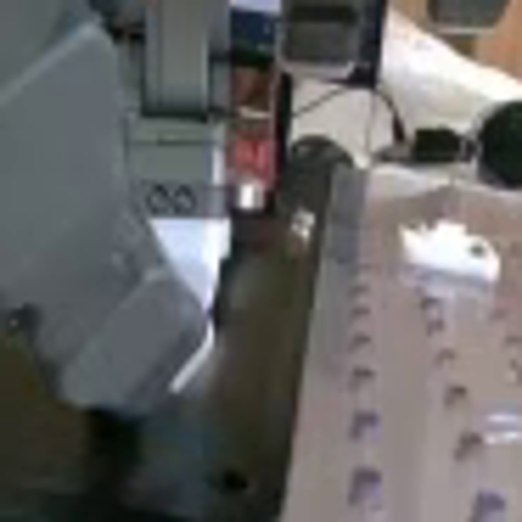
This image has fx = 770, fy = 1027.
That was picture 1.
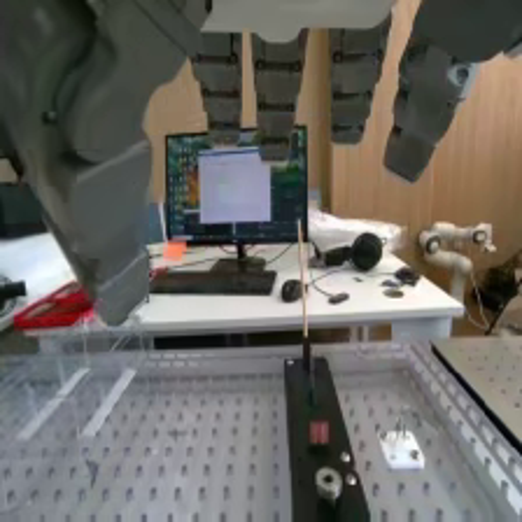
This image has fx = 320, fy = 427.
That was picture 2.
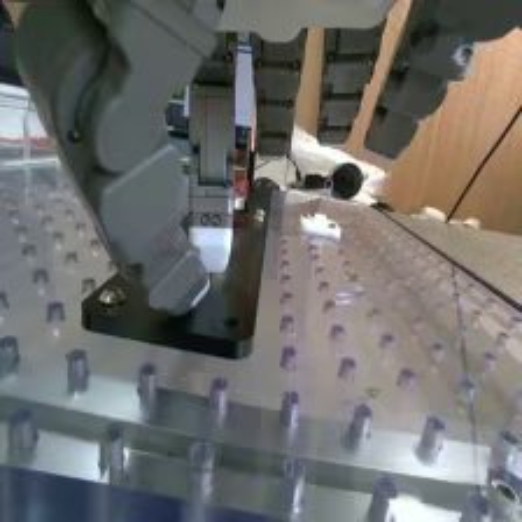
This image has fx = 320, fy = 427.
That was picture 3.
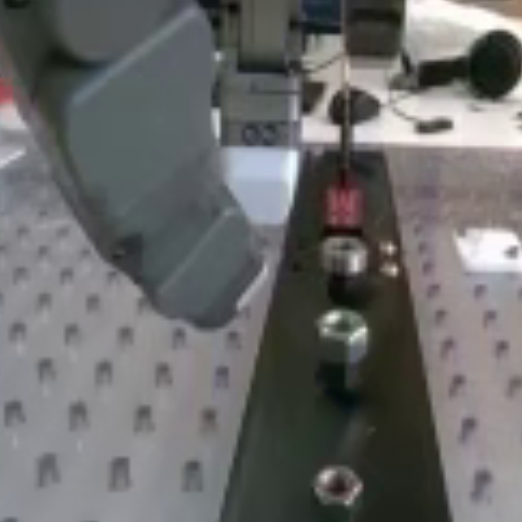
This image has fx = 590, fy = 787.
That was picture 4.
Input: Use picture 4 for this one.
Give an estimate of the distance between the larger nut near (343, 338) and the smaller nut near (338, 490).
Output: 59 mm
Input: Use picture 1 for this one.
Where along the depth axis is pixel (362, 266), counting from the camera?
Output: 303 mm
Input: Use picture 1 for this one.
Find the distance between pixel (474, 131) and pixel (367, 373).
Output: 995 mm
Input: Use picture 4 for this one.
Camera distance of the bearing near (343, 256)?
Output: 288 mm
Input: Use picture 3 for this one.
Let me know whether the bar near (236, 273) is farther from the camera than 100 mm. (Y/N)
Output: Y
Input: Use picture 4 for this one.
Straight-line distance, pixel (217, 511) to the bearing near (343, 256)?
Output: 123 mm
